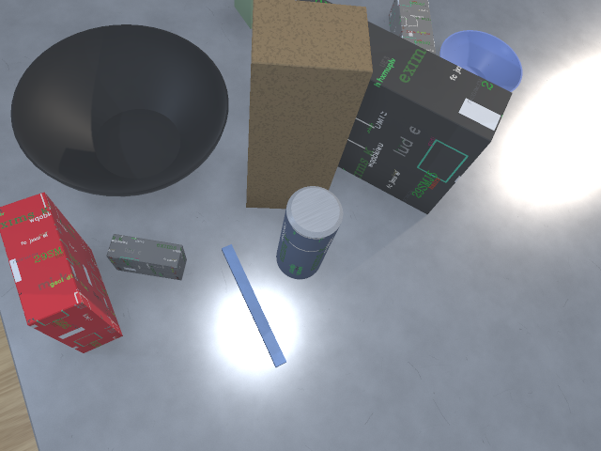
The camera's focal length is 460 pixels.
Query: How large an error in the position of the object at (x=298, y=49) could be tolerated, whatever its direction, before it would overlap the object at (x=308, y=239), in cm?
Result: 4
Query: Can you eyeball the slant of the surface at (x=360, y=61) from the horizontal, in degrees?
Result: 0
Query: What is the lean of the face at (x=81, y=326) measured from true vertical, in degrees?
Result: 0
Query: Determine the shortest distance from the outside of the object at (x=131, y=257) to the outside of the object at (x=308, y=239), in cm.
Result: 10
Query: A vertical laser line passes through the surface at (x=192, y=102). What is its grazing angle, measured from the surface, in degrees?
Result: 43
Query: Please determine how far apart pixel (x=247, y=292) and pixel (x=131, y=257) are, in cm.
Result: 13
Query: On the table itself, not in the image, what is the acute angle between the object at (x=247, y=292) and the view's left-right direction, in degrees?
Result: 63
